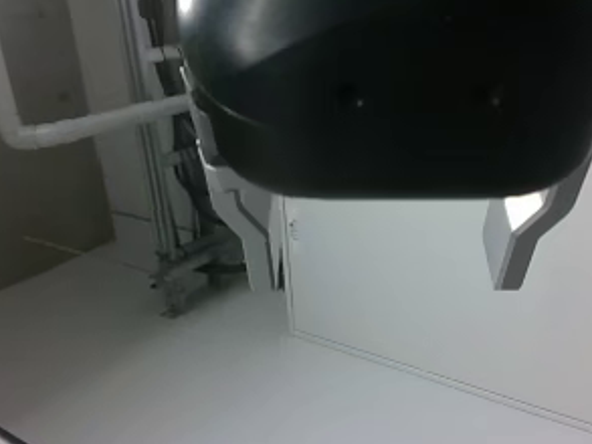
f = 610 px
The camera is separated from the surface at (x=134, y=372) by 1.75 meters.
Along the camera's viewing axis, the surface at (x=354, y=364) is 1.68 meters out.
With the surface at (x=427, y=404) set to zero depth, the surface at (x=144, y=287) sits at 0.73 meters.
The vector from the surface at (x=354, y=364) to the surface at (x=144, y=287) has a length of 0.91 meters.
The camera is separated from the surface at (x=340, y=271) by 1.65 meters.
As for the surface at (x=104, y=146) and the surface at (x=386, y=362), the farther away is the surface at (x=104, y=146).
